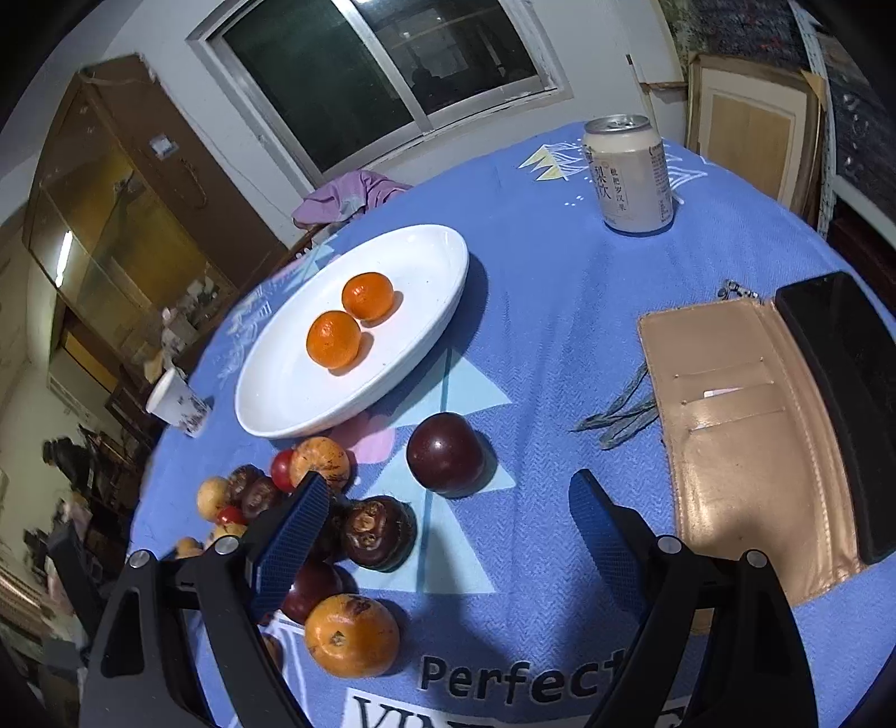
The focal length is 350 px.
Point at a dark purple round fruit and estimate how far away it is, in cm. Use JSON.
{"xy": [446, 458], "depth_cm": 15.5}
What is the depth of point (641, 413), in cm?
15.0
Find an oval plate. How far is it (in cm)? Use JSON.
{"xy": [287, 395], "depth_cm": 29.8}
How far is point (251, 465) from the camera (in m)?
0.255
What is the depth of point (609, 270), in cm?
22.0
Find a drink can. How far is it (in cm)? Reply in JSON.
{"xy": [623, 150], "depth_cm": 17.7}
